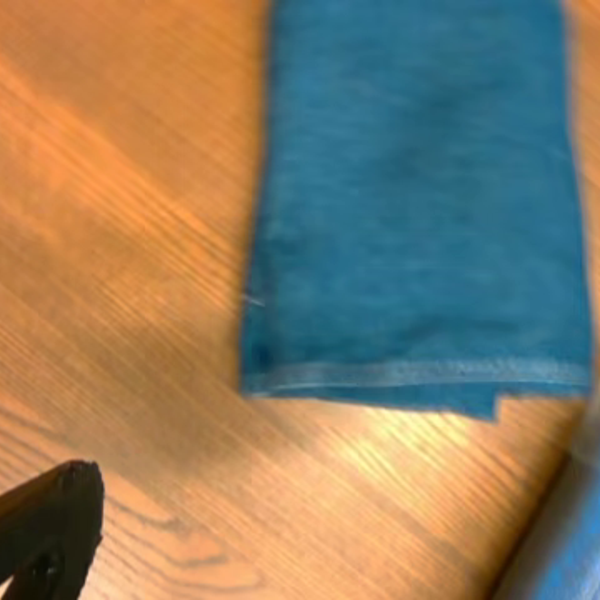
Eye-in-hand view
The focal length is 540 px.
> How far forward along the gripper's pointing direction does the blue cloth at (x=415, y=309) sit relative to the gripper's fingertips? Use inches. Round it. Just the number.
8
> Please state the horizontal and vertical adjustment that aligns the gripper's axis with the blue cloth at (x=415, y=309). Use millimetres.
33 right; 72 down
